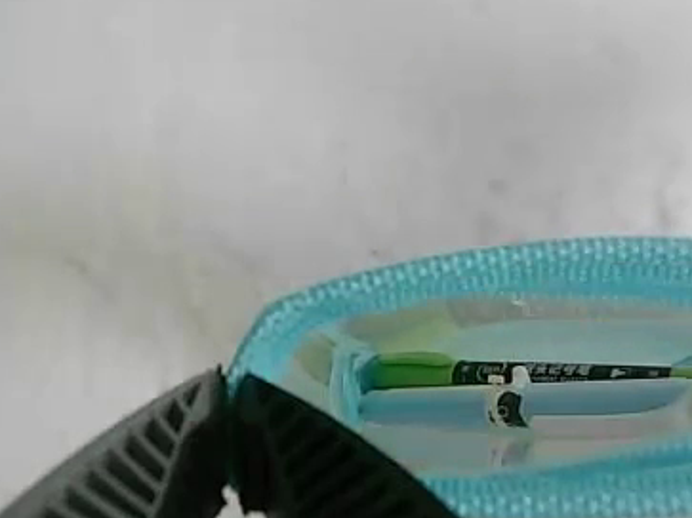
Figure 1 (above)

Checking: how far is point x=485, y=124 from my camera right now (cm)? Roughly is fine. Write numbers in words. thirty centimetres
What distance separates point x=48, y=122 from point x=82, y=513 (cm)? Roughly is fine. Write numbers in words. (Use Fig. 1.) twenty-three centimetres
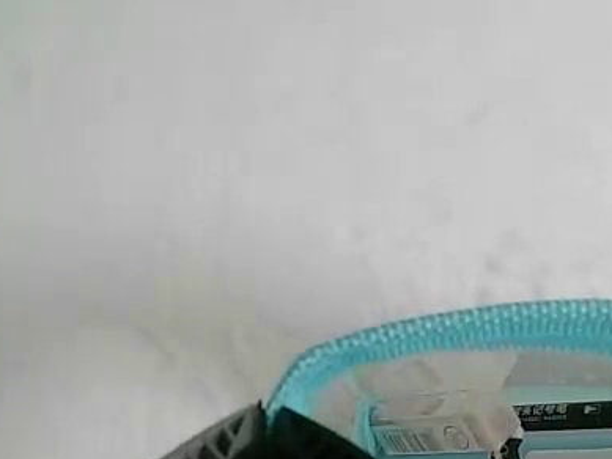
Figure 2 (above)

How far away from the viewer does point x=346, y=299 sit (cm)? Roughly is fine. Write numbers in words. twenty-nine centimetres
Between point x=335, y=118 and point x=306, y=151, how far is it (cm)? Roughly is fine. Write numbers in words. two centimetres
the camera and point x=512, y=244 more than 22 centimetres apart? yes
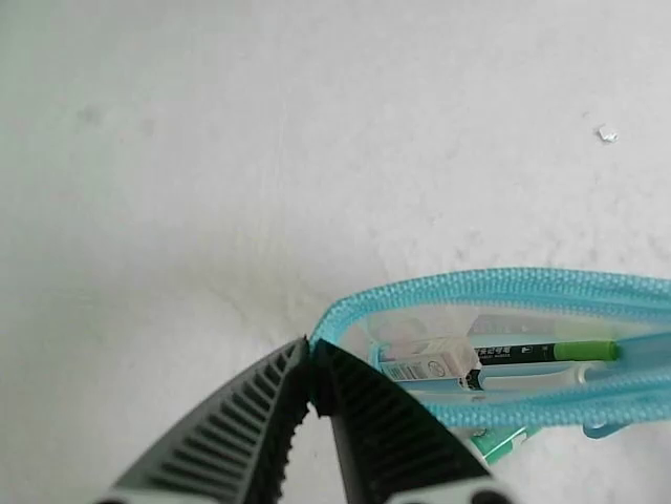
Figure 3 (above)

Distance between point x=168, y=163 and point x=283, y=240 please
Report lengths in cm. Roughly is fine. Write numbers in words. ten centimetres
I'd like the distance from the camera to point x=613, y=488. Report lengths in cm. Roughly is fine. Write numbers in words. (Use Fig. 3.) twenty-five centimetres
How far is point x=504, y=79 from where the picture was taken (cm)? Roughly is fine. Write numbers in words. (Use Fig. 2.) thirty centimetres
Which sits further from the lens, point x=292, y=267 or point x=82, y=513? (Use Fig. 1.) point x=292, y=267
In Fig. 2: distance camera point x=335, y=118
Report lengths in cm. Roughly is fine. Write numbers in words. thirty-one centimetres
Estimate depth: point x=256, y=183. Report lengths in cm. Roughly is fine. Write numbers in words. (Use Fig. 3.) thirty-one centimetres
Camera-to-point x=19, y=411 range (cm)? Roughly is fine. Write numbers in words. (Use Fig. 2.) thirty centimetres
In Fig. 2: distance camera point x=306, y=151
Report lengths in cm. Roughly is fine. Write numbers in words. thirty-one centimetres
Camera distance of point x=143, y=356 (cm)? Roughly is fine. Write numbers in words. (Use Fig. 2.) thirty centimetres
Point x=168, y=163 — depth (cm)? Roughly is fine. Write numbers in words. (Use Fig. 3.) thirty-two centimetres
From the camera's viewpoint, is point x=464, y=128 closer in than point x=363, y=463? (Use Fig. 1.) no
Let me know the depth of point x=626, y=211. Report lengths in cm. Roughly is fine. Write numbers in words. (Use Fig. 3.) twenty-nine centimetres
